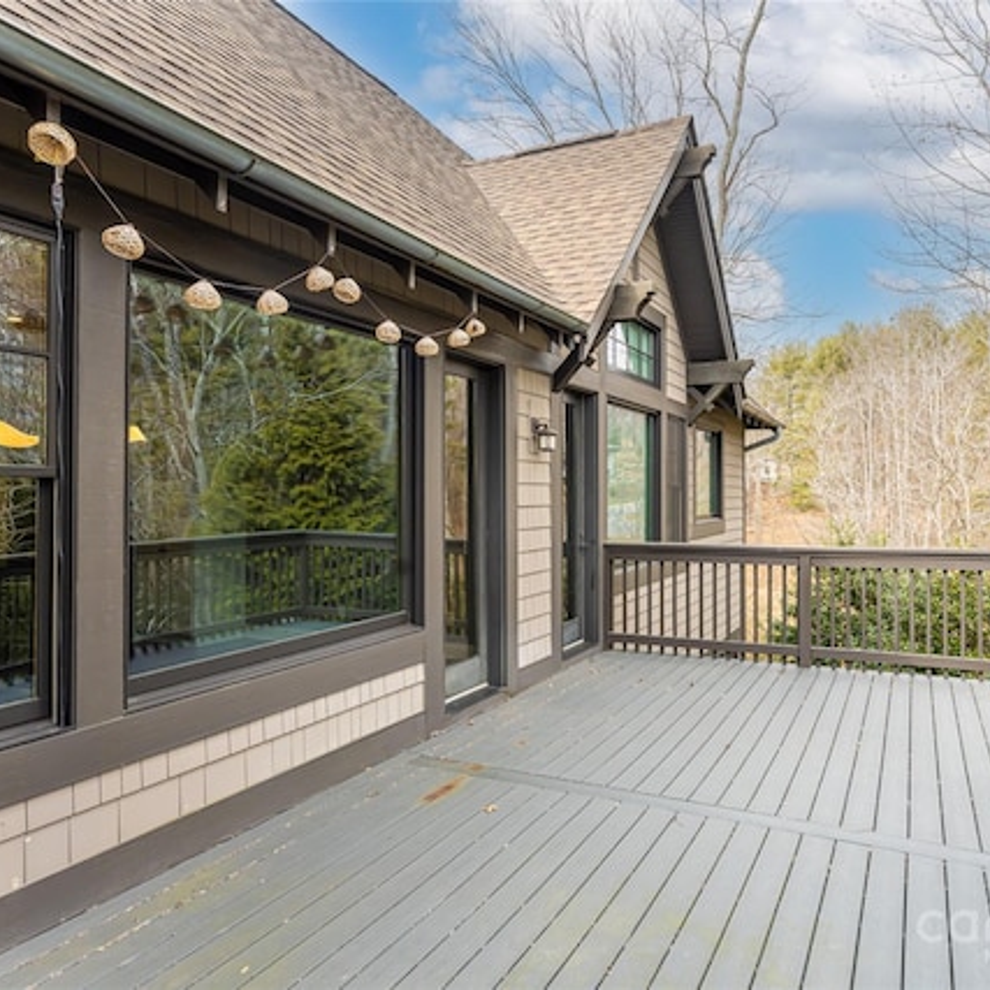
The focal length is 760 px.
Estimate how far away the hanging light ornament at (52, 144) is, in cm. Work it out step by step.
Endpoints: (27, 144), (77, 144)
True size ≈ 13.8 cm
Size in the image = 77 − 27 = 50 px
Distance = focal length × true size / size in the image = 760 × 13.8 / 50 = 209.8 cm
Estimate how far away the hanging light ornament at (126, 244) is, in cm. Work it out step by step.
Endpoints: (101, 242), (144, 242)
True size ≈ 13.6 cm
Size in the image = 144 − 101 = 43 px
Distance = focal length × true size / size in the image = 760 × 13.6 / 43 = 240.4 cm
